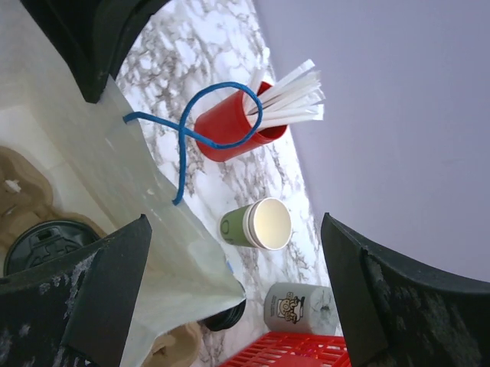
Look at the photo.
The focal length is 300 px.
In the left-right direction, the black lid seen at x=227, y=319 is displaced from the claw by 29 mm to the left.
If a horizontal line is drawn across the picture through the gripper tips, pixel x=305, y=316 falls below it.
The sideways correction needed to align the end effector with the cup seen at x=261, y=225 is 31 mm to the right.
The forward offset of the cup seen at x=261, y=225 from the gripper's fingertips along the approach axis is 185 mm.
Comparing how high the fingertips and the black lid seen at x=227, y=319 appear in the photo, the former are higher.
